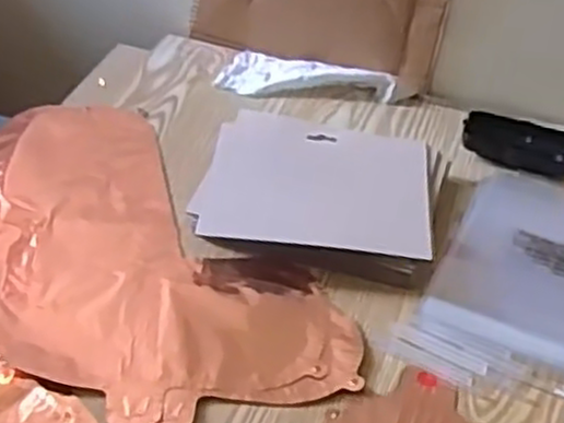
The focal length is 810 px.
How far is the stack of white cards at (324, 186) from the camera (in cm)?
71.8
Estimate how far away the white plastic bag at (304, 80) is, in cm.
85.5
